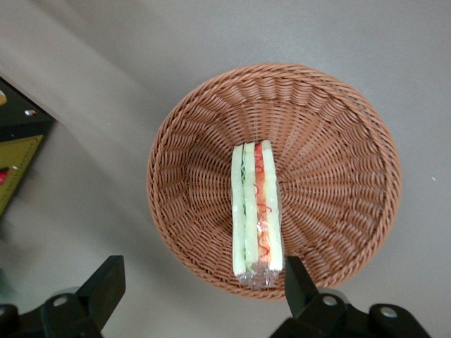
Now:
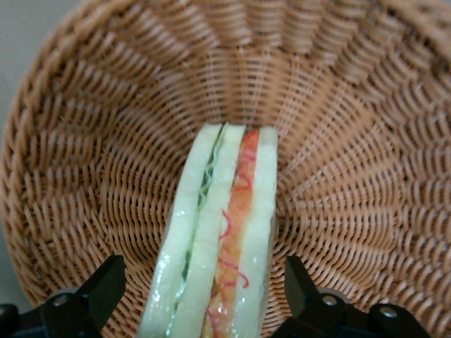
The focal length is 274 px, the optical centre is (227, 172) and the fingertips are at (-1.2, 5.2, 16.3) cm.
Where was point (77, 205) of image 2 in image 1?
[180, 203]
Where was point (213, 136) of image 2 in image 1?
[240, 151]
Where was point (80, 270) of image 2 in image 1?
[190, 236]
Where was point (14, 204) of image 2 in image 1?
[157, 207]
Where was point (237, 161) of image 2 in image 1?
[254, 160]
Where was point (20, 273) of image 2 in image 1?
[166, 241]
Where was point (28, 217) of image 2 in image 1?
[163, 213]
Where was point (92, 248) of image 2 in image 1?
[192, 224]
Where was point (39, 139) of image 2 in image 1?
[161, 175]
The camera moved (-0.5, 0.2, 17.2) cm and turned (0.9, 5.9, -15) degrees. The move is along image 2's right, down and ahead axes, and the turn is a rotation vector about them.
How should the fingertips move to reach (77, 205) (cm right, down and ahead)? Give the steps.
Match in image 1: (180, 203)
Lens distortion: small
With the camera's turn undone = (180, 203) rotated by (-0.9, -5.9, 15) degrees = (143, 191)
Disparity in x = 143 - 77 = 66 px
Pixels from centre = 143 - 227 = -84 px
Depth = (focal length * move right - pixels from centre * move ahead) / disparity = (274 * (-0.5) - (-84) * 17.2) / 66 = (-137 - (-1444.8)) / 66 = 1307.8 / 66 = 19.8 cm
Right of the camera = (x - centre x) * depth / focal length = (77 - 227) * 19.8 / 274 = -10.8 cm
Down from the camera = (y - centre y) * depth / focal length = (205 - 172) * 19.8 / 274 = 2.4 cm
From the fingertips = (right, down, depth) - fingertips = (-10.8, 2.4, 19.8) - (-1.2, 5.2, 16.3) = (-9.6, -2.8, 3.5) cm
Between the fingers? no
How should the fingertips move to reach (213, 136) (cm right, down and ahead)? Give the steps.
Match in image 1: (240, 151)
Lens distortion: small
With the camera's turn undone = (240, 151) rotated by (-0.9, -5.9, 15) degrees = (217, 156)
Disparity in y = 156 - 136 = 20 px
Pixels from centre = 156 - 172 = -16 px
Depth = (focal length * move down - pixels from centre * move ahead) / disparity = (274 * 0.2 - (-16) * 17.2) / 20 = (54.8 - (-275.2)) / 20 = 330 / 20 = 16.5 cm
Right of the camera = (x - centre x) * depth / focal length = (213 - 227) * 16.5 / 274 = -0.8 cm
Down from the camera = (y - centre y) * depth / focal length = (136 - 172) * 16.5 / 274 = -2.2 cm
From the fingertips = (right, down, depth) - fingertips = (-0.8, -2.2, 16.5) - (-1.2, 5.2, 16.3) = (0.4, -7.4, 0.2) cm
Between the fingers? no
